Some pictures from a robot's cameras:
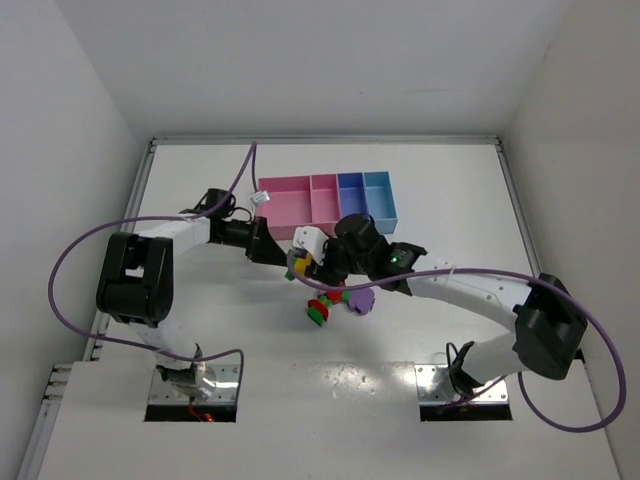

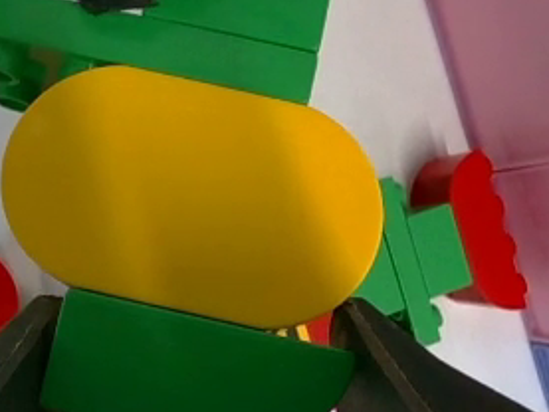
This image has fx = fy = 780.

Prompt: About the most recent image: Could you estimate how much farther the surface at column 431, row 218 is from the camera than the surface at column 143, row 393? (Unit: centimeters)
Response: 17.3 cm

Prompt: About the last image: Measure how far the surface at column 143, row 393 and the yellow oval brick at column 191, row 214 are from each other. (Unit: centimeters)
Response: 2.9 cm

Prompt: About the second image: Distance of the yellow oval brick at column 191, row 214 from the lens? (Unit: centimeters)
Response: 12.4 cm

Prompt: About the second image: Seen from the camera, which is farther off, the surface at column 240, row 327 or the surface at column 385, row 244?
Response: The surface at column 385, row 244

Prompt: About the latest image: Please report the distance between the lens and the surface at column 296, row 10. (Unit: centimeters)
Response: 13.3 cm

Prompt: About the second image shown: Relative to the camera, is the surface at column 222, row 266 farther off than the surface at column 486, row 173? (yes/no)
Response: No

